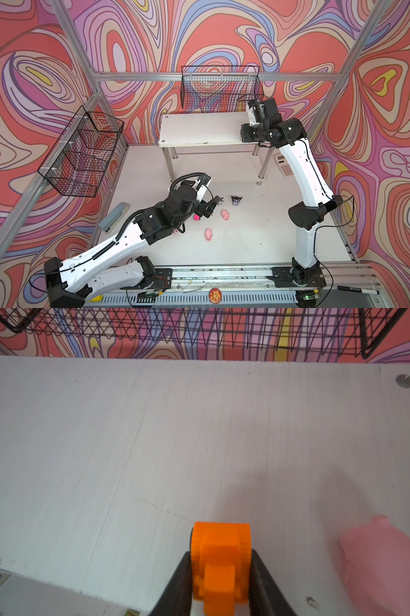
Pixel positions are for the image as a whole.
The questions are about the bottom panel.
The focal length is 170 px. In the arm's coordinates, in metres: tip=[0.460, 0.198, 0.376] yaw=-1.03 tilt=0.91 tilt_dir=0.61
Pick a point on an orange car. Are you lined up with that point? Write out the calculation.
Orange car: at (221, 537)
Where the gripper would land, going straight down: (219, 560)
Gap right in the picture: about 0.002 m
Gap up in the picture: about 0.009 m
Picture right, in the arm's axes = (cos(yaw), sin(yaw)) = (cos(-1.03), sin(-1.03)) = (0.515, -0.857)
Picture up, in the arm's axes = (-sin(yaw), cos(yaw)) = (0.857, 0.515)
Move = gap right * picture right + gap up * picture up = 0.002 * (0.515, -0.857) + 0.009 * (0.857, 0.515) = (0.009, 0.003) m
Target = tip + move = (0.460, 0.198) + (0.009, 0.003) = (0.469, 0.201) m
Length of the move = sqrt(0.009^2 + 0.003^2) = 0.009 m
Lined up (within 0.02 m)? 0.009 < 0.02, so yes
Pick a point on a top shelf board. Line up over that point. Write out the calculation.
Top shelf board: at (141, 428)
Where the gripper would land, going straight down: (219, 560)
Gap right in the picture: about -0.075 m
Gap up in the picture: about 0.098 m
Picture right, in the arm's axes = (cos(yaw), sin(yaw)) = (cos(-1.03), sin(-1.03)) = (0.515, -0.857)
Picture up, in the arm's axes = (-sin(yaw), cos(yaw)) = (0.857, 0.515)
Move = gap right * picture right + gap up * picture up = -0.075 * (0.515, -0.857) + 0.098 * (0.857, 0.515) = (0.045, 0.115) m
Target = tip + move = (0.460, 0.198) + (0.045, 0.115) = (0.505, 0.313) m
Length of the move = sqrt(0.045^2 + 0.115^2) = 0.123 m
Lined up before moving (within 0.02 m)? 0.123 >= 0.02, so no
